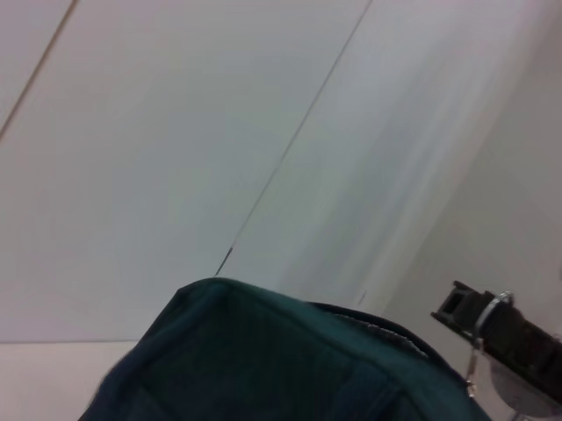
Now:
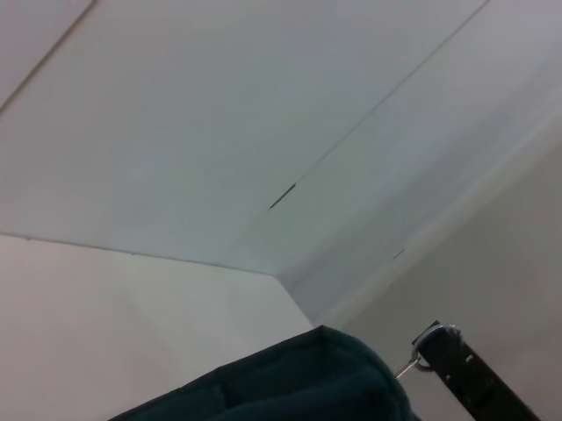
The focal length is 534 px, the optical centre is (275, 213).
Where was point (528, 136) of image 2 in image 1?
[441, 159]
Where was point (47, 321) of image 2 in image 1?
[31, 405]
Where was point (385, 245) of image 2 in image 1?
[349, 289]
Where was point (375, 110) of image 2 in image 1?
[283, 165]
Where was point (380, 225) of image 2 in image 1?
[335, 270]
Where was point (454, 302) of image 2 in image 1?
[436, 329]
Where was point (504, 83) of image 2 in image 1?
[393, 119]
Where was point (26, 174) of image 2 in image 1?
out of view
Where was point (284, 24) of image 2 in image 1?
[174, 112]
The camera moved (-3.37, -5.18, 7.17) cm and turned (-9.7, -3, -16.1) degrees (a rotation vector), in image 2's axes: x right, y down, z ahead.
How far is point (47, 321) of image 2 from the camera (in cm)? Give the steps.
Match in image 1: (31, 405)
Lens distortion: small
Without the rotation = (31, 405) rotated by (9.7, 3, 16.1) degrees = (43, 240)
Disparity in y = 240 - 321 = -81 px
Pixels from centre = 240 - 213 = 27 px
Depth = (focal length * move down - pixels from centre * move ahead) / disparity = (534 * (-5.18) - 27 * 7.17) / (-81) = (-2766.12 - 193.59) / (-81) = -2959.71 / (-81) = 36.5 cm
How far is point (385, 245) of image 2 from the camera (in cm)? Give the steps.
Match in image 1: (349, 289)
Lens distortion: small
Without the rotation = (349, 289) rotated by (9.7, 3, 16.1) degrees = (365, 221)
Disparity in y = 221 - 245 = -24 px
Pixels from centre = 221 - 213 = 8 px
Depth = (focal length * move down - pixels from centre * move ahead) / disparity = (534 * (-5.18) - 8 * 7.17) / (-24) = (-2766.12 - 57.36) / (-24) = -2823.48 / (-24) = 117.6 cm
